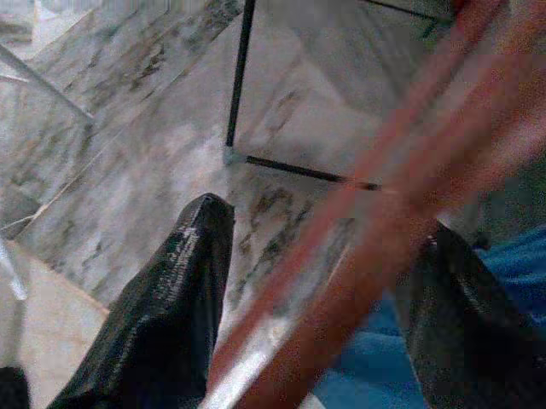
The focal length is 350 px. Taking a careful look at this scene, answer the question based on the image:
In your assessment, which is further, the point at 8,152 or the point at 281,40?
the point at 281,40

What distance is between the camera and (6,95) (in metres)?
0.801

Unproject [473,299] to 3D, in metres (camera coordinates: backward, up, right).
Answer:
(-0.061, -0.017, 0.035)

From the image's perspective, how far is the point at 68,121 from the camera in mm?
807

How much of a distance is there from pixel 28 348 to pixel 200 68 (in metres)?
0.737

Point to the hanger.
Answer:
(385, 213)

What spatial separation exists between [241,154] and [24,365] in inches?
23.82

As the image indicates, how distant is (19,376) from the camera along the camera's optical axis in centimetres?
65.4

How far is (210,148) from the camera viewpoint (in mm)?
847

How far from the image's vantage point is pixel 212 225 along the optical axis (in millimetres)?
78

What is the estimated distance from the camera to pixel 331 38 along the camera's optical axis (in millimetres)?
995

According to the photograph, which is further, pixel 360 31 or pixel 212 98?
pixel 360 31

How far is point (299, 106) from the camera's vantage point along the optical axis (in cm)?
91.8

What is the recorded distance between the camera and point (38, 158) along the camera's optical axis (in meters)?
0.771

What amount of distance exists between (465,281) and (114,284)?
2.553 feet

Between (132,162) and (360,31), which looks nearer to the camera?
(132,162)

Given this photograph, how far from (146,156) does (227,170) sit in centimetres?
19.4

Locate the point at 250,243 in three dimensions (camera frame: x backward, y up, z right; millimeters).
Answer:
(-799, -98, -58)
